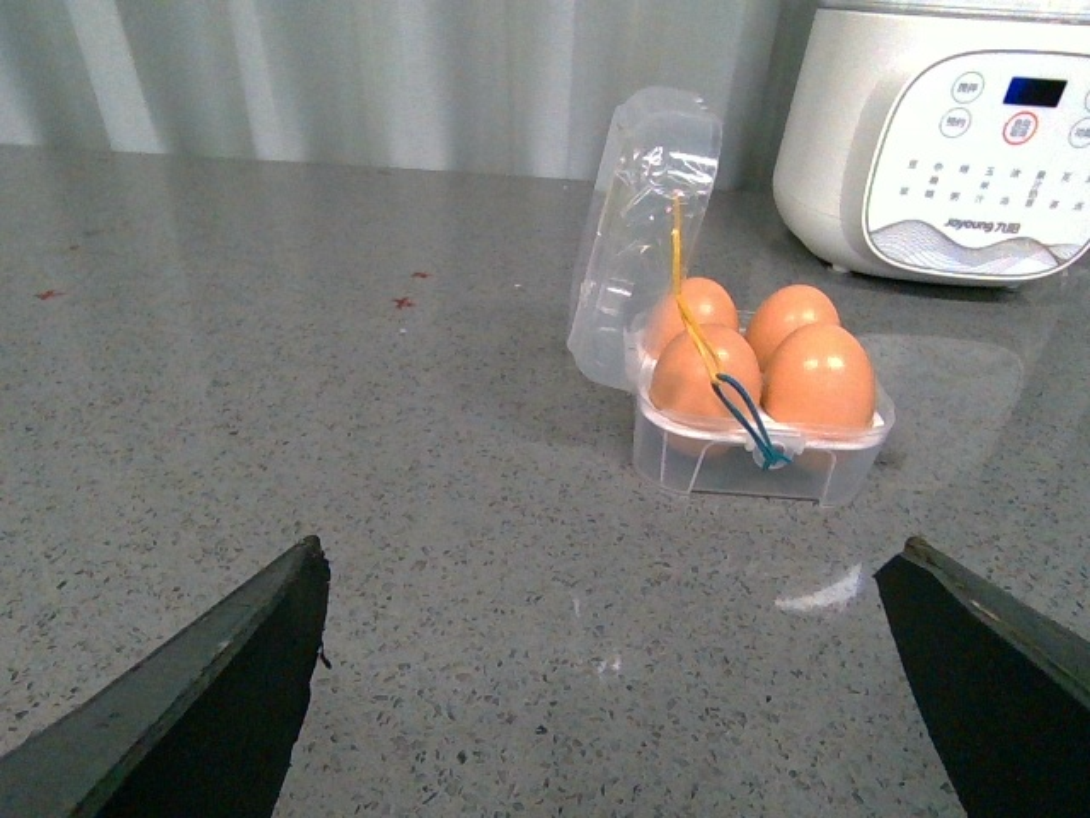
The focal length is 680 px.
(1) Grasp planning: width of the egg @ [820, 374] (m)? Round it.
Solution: About 0.04 metres across.
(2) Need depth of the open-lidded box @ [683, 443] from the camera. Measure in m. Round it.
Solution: I'd estimate 0.26 metres.
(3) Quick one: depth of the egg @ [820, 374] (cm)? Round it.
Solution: The egg @ [820, 374] sits about 25 centimetres away.
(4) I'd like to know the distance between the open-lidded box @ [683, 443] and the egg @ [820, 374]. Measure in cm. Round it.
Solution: It comes to 6 centimetres.
